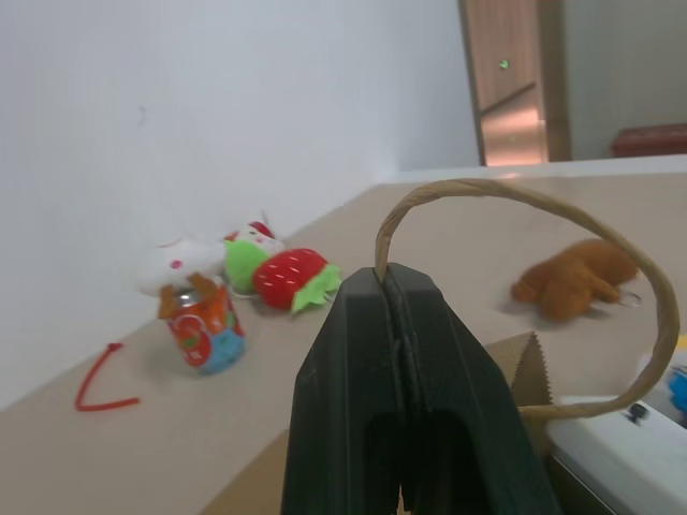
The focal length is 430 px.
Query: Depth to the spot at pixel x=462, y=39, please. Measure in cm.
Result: around 115.0 centimetres
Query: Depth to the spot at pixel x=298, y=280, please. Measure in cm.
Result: around 48.9 centimetres
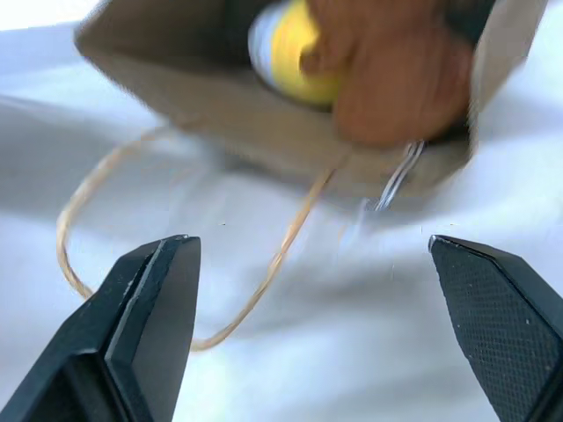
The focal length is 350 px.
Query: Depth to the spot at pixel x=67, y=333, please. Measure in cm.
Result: around 5.8 centimetres
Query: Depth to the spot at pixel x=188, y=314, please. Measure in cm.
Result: around 8.5 centimetres
